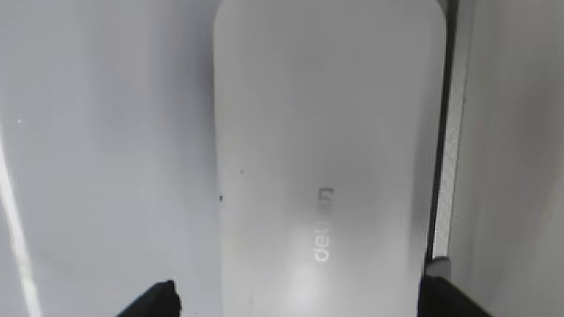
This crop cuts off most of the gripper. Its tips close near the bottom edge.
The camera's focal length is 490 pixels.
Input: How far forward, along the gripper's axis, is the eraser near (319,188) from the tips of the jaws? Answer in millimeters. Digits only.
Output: 40
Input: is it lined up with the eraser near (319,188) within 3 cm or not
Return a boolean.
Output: true
